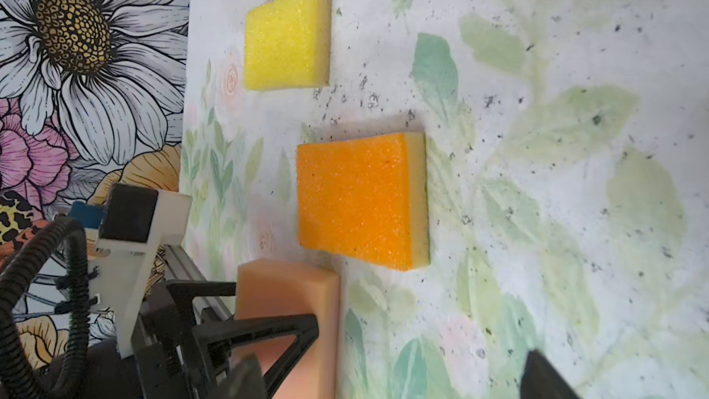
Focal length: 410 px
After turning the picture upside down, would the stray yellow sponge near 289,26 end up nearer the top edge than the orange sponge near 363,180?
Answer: No
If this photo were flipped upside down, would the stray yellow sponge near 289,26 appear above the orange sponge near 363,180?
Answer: No
